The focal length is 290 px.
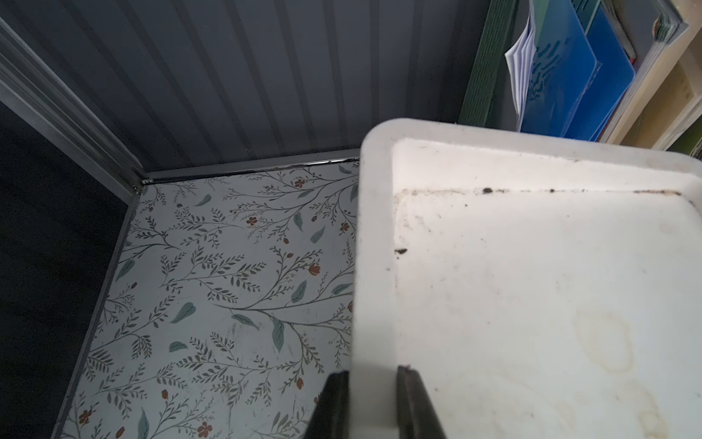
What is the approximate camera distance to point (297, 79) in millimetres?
438

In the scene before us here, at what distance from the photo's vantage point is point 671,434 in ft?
0.331

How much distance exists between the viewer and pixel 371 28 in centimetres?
38.6

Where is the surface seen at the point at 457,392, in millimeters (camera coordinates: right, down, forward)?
(40, 61, 106)

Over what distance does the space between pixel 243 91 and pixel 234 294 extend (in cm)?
28.1

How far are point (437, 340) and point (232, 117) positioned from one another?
47.9cm

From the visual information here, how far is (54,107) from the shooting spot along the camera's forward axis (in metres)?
0.423

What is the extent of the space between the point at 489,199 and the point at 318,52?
35.2 centimetres

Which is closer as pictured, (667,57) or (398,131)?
(398,131)

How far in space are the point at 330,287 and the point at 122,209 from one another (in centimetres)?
40.6

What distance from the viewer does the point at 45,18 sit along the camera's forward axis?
14.12 inches

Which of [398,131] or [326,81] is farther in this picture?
[326,81]

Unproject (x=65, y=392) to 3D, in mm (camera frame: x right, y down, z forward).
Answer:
(-380, 216, 409)

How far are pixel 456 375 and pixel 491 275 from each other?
0.045m

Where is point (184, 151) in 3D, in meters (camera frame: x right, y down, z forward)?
(-0.295, -0.113, 0.536)

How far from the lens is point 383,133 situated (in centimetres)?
12.9

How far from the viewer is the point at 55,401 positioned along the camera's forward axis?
40.2cm

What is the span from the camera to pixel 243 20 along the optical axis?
37.0 centimetres

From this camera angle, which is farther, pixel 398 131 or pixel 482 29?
pixel 482 29

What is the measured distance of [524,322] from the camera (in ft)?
0.388

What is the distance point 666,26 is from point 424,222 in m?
0.240

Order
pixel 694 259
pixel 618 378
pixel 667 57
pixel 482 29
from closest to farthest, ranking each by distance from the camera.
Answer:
pixel 618 378 → pixel 694 259 → pixel 667 57 → pixel 482 29

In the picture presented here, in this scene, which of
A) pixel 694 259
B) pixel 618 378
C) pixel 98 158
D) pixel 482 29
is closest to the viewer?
pixel 618 378
